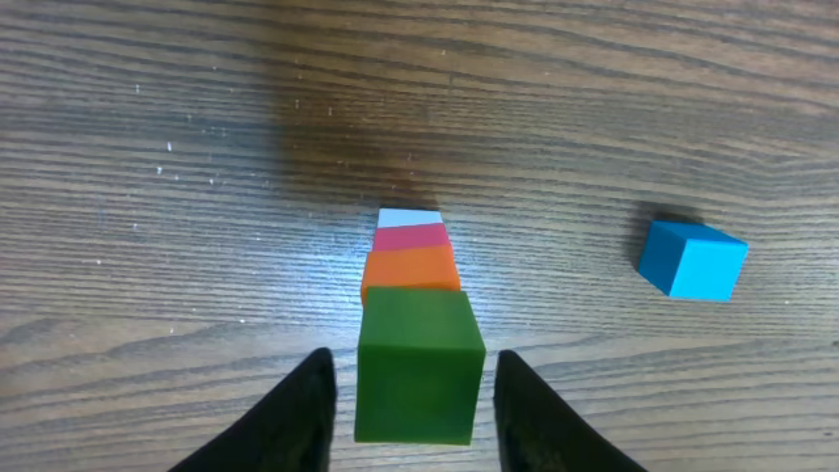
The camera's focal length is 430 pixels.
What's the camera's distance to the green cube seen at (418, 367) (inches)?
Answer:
3.3 in.
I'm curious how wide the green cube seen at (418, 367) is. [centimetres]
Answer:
2.4 cm.
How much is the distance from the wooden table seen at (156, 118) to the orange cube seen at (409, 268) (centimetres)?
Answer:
12.3 cm.
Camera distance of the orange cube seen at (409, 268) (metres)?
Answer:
0.118 m.
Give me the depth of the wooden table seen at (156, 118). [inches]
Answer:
6.5 in.
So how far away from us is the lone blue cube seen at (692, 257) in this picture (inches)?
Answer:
6.6 in.
